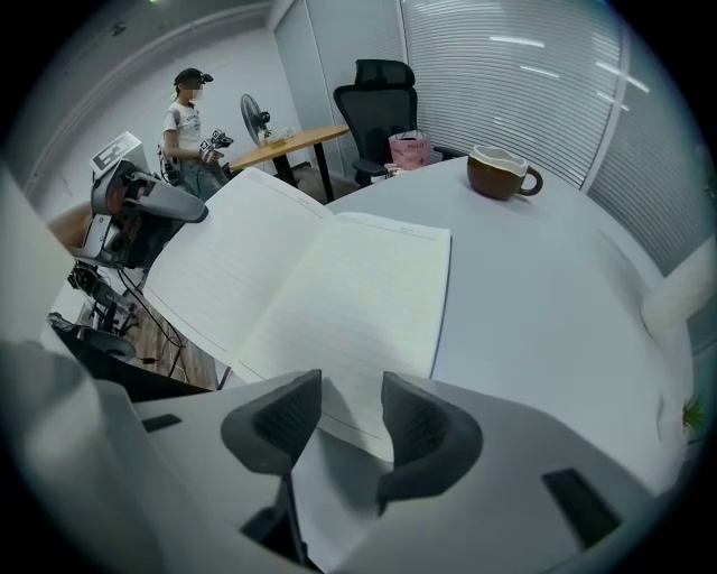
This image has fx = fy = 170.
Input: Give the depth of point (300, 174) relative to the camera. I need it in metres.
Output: 2.338 m
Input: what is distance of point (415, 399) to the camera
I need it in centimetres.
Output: 7.2 cm
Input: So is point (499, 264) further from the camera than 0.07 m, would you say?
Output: yes
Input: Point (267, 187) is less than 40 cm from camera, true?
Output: yes
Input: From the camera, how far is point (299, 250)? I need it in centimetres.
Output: 17.9 cm
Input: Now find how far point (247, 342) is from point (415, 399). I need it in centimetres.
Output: 13.8 cm
